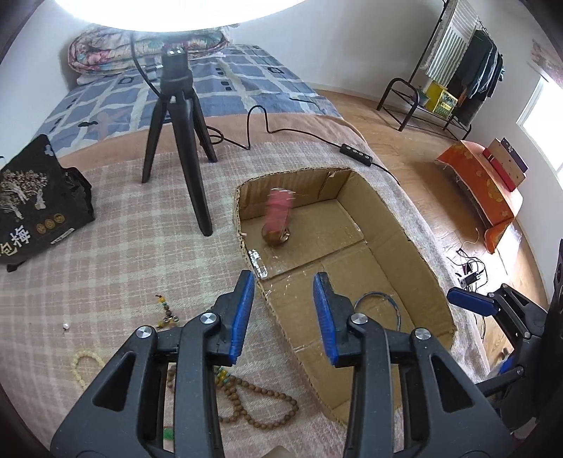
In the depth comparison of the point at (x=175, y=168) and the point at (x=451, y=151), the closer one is the point at (x=175, y=168).
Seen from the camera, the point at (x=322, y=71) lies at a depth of 55 inches.
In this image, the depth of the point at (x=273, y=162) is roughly 13 inches.
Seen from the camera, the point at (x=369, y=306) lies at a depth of 9 inches.
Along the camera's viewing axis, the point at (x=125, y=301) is 7 inches out.
